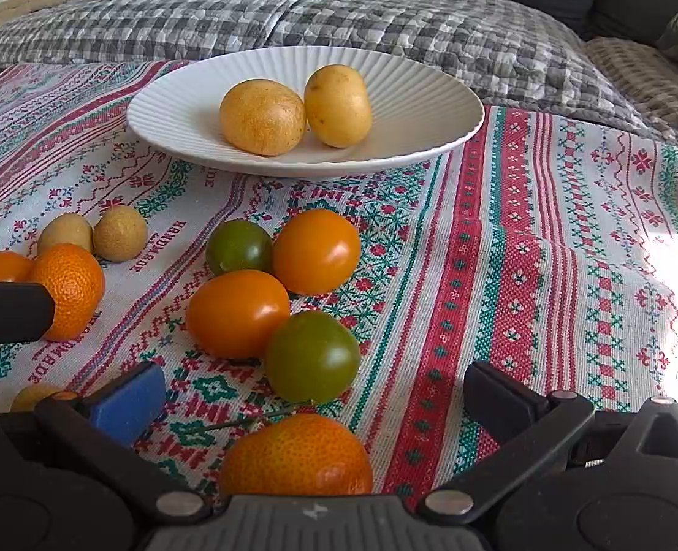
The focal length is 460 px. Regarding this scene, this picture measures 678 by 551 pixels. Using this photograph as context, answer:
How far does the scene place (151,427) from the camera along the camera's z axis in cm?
13.1

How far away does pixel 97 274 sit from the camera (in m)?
0.154

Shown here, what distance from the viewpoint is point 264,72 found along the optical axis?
0.317 metres

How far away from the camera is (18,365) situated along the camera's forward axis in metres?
0.143

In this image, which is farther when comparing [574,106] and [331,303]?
[574,106]

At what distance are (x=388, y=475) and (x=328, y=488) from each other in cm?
3.6

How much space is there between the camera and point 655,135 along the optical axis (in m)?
0.275

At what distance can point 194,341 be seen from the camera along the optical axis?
15.4 centimetres

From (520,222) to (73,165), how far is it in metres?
0.262

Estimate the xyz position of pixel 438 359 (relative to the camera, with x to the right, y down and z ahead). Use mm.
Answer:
(35, 30, 158)

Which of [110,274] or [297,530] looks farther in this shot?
[110,274]

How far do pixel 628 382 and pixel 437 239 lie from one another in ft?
0.338

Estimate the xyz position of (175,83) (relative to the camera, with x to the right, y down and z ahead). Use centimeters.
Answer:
(-11.0, -13.1, 27.8)

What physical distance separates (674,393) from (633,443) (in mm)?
109

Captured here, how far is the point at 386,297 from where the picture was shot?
7.14 inches

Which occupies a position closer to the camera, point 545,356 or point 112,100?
point 545,356

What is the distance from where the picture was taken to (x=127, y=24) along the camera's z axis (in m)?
0.432

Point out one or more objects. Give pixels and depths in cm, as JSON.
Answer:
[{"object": "green tomato", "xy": [313, 355], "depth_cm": 13.4}, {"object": "stemmed mandarin", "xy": [295, 454], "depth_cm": 9.6}]
